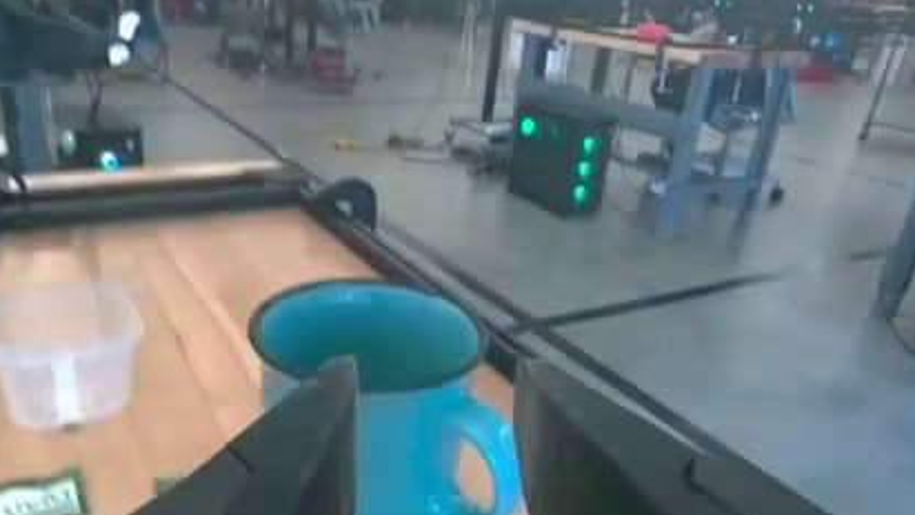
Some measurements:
**Relative to the green packet @ (38, 502), does the gripper go away from or toward it when sliding slightly left in the camera's view?**
toward

**Suppose a haze effect is added that grows stronger toward the bottom of the picture; which of the green packet @ (38, 502) or the mug looks hazier?**
the green packet

**If a plate must go to the left of both the green packet @ (38, 502) and the mug in the image, which one must it go beside, the green packet @ (38, 502) or the mug?**
the green packet

